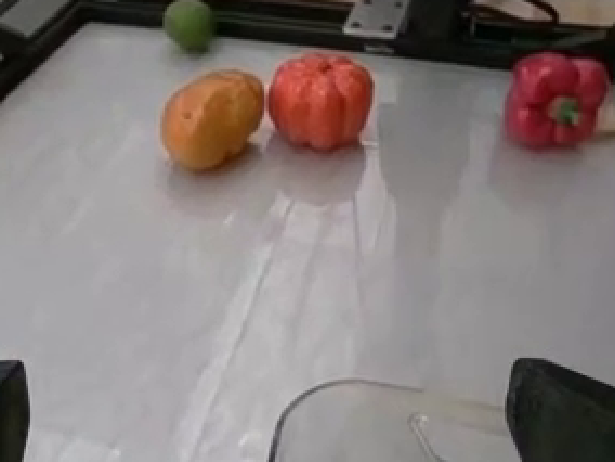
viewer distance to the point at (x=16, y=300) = 42.8cm
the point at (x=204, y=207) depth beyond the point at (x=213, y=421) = 13.8cm
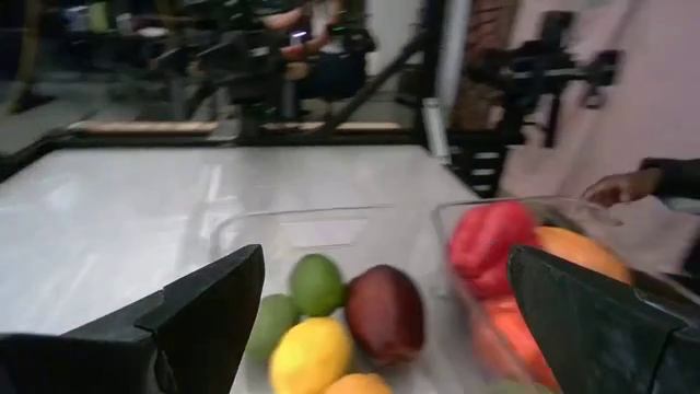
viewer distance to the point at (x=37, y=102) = 402.8cm
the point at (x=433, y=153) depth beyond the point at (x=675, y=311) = 66.1cm
